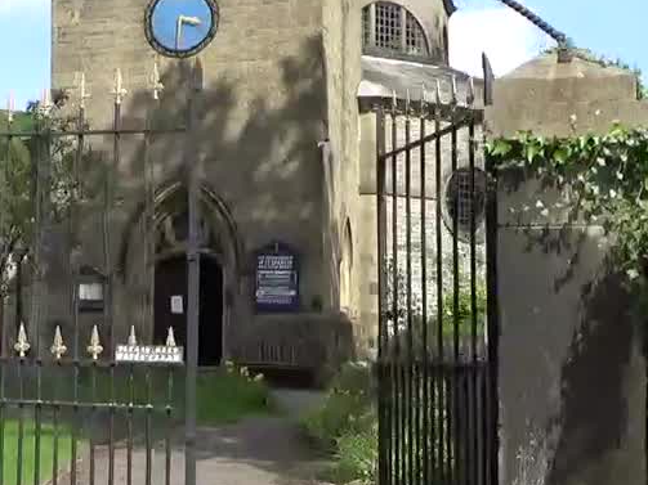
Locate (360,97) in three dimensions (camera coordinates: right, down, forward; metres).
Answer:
(0.76, -3.20, 26.14)

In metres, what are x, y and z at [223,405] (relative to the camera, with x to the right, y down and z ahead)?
(-1.44, 2.33, 16.63)

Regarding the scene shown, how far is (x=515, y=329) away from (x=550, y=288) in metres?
0.27

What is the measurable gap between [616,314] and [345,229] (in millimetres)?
17859

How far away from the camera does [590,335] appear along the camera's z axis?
19.6 ft

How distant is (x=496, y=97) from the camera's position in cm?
617

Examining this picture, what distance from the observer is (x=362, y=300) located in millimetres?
24766

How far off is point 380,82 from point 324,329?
1240 cm

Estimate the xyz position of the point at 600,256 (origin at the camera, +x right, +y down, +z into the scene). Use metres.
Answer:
(1.35, 0.07, 5.99)

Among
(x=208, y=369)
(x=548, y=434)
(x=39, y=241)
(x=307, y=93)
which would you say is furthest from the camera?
(x=307, y=93)

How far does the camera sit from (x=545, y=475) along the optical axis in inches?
235

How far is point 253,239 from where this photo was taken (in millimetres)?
21512

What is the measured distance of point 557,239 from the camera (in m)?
6.03

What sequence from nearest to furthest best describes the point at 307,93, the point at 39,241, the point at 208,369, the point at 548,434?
the point at 548,434
the point at 39,241
the point at 208,369
the point at 307,93

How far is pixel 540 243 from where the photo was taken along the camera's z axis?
19.8 ft

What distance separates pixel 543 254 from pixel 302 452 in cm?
770

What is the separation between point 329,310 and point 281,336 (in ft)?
3.23

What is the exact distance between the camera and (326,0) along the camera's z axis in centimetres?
2232

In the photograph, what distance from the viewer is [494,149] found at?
6.14 m

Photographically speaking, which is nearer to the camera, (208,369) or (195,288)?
(195,288)

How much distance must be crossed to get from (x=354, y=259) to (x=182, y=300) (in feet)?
13.6

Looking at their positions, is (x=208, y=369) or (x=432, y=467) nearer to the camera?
(x=432, y=467)
